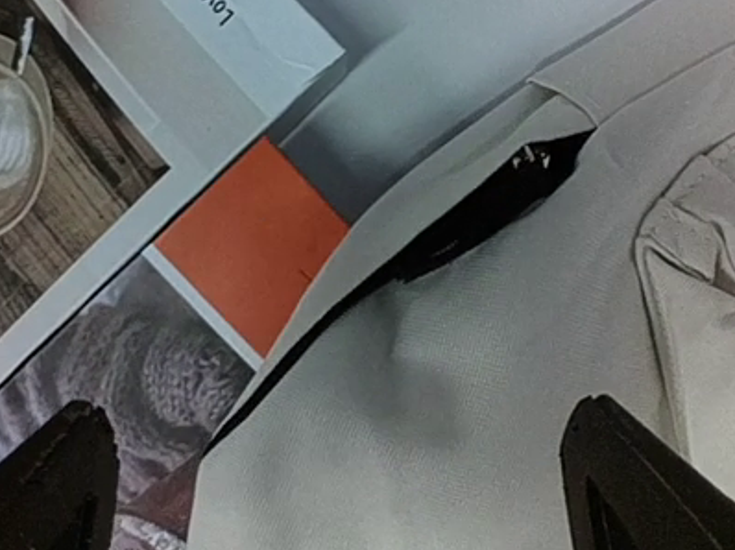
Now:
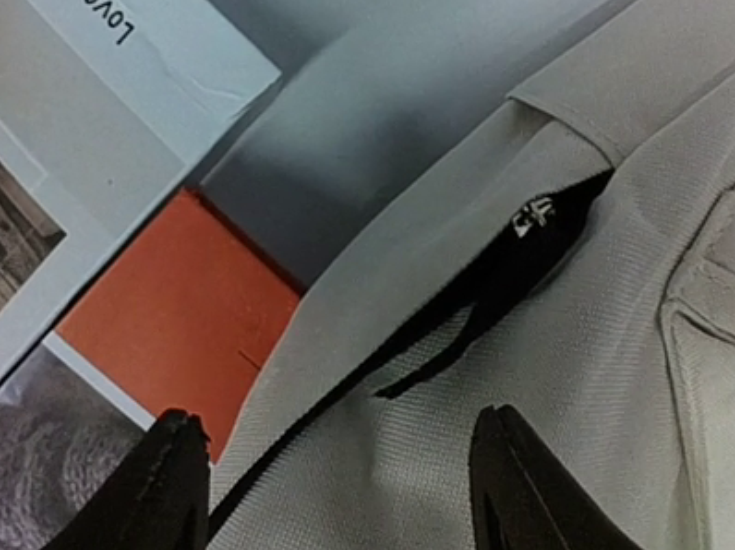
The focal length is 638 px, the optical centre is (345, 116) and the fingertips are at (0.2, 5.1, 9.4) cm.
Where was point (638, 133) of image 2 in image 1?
[618, 103]
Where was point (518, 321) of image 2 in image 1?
[511, 235]
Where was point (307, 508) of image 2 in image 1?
[337, 376]
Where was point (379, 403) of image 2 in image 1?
[402, 297]
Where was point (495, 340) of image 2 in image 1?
[492, 248]
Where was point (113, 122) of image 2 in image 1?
[214, 84]
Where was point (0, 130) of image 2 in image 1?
[124, 86]
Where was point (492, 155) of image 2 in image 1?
[508, 122]
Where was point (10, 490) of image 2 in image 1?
[96, 381]
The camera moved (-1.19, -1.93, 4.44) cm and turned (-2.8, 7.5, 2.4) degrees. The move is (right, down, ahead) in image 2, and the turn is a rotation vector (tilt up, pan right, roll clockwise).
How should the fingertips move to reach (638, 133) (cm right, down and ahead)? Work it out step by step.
Same point in image 1: (618, 103)
Lens distortion: significant, but it mostly cancels in the depth
With the camera's turn undone = (618, 103) rotated by (2.8, -7.5, -2.4) degrees = (523, 64)
Shift in x = 523 - 638 = -115 px
Pixels from centre = 523 - 345 = 178 px
Depth = (focal length * move right - pixels from centre * move ahead) / shift = (638 * (-1.19) - 178 * 4.44) / (-115) = (-759.22 - 790.32) / (-115) = -1549.54 / (-115) = 13.5 cm
Right of the camera ~ 6.7 cm
Down from the camera ~ 0.4 cm
From the fingertips = (right, down, depth) - fingertips = (6.7, 0.4, 13.5) - (0.2, 5.1, 9.4) = (6.5, -4.7, 4.1) cm
Between the fingers? no
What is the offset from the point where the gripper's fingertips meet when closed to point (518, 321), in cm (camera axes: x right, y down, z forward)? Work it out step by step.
Same point in image 1: (511, 235)
Lens distortion: significant, but it mostly cancels in the depth
With the camera's turn undone = (511, 235) rotated by (2.8, -7.5, -2.4) degrees = (427, 195)
Shift in y = 195 - 321 = -126 px
Pixels from centre = 195 - 116 = 79 px
Depth = (focal length * move down - pixels from centre * move ahead) / shift = (638 * (-1.93) - 79 * 4.44) / (-126) = (-1231.34 - 350.76) / (-126) = -1582.1 / (-126) = 12.6 cm
Right of the camera ~ 3.6 cm
Down from the camera ~ 4.3 cm
From the fingertips = (right, down, depth) - fingertips = (3.6, 4.3, 12.6) - (0.2, 5.1, 9.4) = (3.4, -0.8, 3.2) cm
Between the fingers? no
